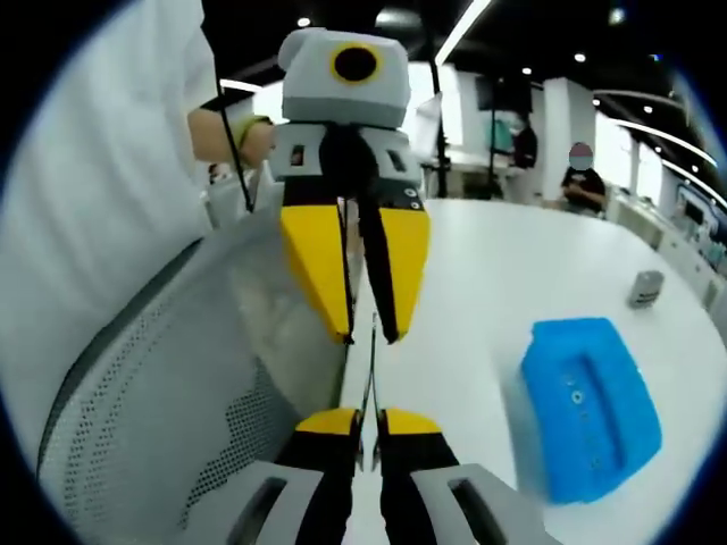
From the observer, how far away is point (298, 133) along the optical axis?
11.3cm

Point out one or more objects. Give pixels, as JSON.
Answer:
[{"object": "tweezers", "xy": [370, 368]}]

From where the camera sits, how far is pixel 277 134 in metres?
0.111

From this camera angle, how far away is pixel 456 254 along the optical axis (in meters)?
0.397

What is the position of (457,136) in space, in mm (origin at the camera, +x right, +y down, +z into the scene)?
(1508, -2559, 3220)

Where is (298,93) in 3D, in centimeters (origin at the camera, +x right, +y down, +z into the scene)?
(-3.9, -11.2, 9.9)

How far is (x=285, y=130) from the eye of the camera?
0.113m

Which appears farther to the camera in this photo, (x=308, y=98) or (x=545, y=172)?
(x=545, y=172)

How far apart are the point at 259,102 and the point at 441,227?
13.497ft

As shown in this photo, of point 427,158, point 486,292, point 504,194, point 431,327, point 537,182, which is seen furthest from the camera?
point 537,182

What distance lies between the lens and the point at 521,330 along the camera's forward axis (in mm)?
244

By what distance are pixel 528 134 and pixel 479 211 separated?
1.940 metres

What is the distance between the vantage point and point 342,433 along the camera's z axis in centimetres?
7.7

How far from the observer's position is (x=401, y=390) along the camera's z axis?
0.204m

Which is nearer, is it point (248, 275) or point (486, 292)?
point (248, 275)

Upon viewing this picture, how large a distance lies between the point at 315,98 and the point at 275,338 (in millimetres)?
196

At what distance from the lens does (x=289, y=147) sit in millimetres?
108

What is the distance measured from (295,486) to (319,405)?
0.177 metres
